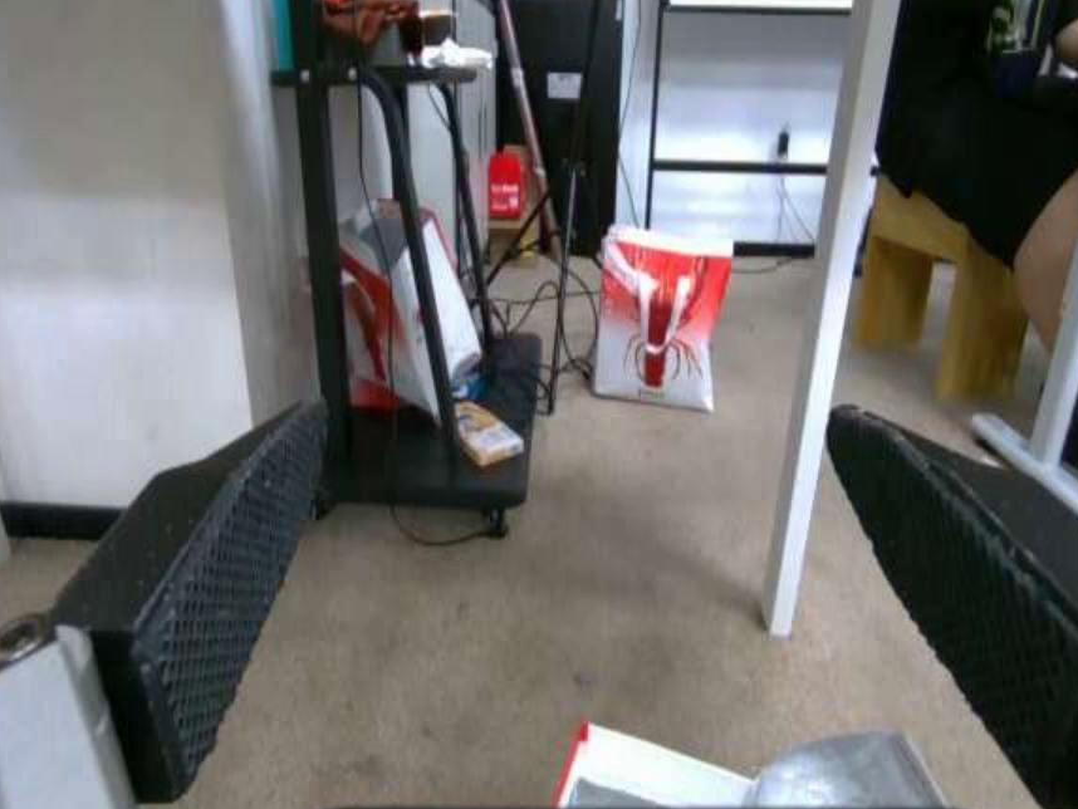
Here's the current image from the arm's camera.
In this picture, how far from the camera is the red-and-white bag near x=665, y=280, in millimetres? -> 1384 millimetres
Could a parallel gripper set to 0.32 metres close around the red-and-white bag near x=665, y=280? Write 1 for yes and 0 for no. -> 1
